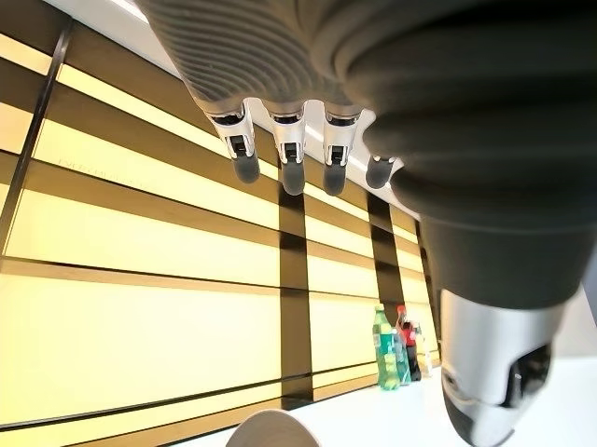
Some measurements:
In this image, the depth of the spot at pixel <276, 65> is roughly 82 mm.
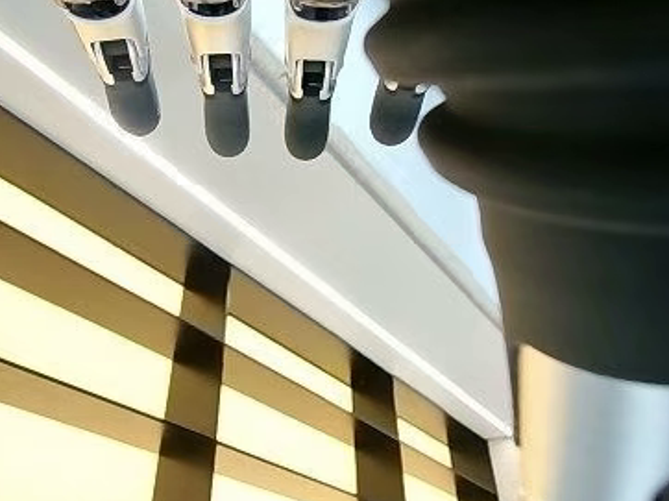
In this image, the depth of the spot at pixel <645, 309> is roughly 69 mm.
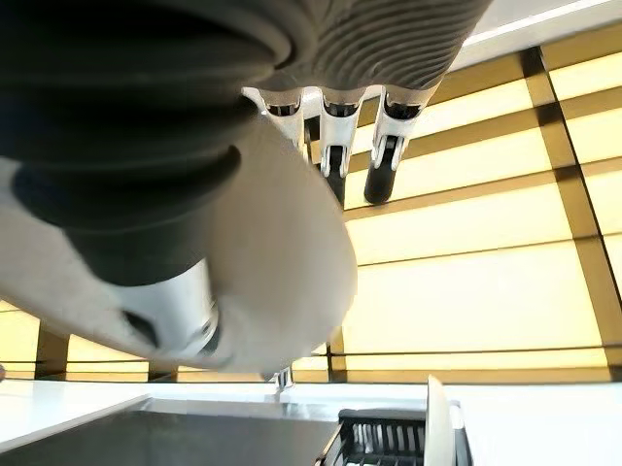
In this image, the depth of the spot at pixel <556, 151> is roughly 861 mm.
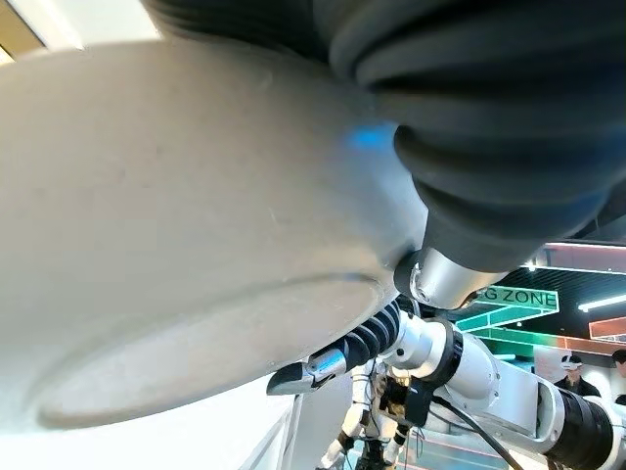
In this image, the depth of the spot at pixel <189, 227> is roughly 96 mm.
